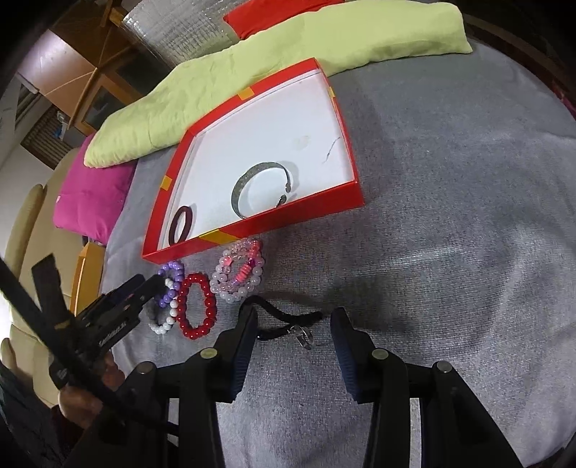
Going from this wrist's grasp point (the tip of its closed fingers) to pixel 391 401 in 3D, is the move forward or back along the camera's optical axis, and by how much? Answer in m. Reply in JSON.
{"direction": "back", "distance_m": 0.080}

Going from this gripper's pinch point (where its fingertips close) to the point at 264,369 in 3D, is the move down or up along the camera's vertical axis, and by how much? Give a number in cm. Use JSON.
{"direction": "down", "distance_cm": 4.8}

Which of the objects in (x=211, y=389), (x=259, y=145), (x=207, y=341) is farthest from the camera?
(x=259, y=145)

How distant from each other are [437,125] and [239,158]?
0.223 metres

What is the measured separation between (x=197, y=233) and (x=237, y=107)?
0.238m

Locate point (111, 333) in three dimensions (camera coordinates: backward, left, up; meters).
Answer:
(-0.141, 0.164, -0.073)

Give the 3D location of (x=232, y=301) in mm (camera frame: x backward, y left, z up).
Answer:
(-175, 49, -39)

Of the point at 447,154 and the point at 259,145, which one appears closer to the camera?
the point at 447,154

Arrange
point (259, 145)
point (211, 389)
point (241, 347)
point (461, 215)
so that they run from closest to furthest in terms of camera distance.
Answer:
point (211, 389)
point (241, 347)
point (461, 215)
point (259, 145)

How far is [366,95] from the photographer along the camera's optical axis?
0.202m

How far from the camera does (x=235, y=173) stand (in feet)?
0.771

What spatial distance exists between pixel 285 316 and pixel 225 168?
0.638 feet

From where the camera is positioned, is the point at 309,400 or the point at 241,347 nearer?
the point at 241,347

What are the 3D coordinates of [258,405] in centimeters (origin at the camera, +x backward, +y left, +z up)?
(-13.6, 2.5, -11.4)

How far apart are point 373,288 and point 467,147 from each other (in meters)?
0.151

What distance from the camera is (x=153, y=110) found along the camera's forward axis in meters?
0.328

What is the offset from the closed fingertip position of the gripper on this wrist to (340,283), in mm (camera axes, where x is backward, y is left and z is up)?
(-14, -31, 17)

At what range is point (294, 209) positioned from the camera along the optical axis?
0.156m

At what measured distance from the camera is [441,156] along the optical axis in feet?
0.454

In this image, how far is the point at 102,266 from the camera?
42.8cm

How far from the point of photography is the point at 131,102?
56.5 cm

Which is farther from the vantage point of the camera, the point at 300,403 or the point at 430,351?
the point at 300,403

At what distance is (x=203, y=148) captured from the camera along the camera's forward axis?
12.37 inches

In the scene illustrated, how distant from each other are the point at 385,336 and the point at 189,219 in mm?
235

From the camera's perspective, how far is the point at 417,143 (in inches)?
5.99

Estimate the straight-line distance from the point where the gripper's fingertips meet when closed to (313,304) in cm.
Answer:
2.2

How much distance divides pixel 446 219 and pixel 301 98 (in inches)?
9.29
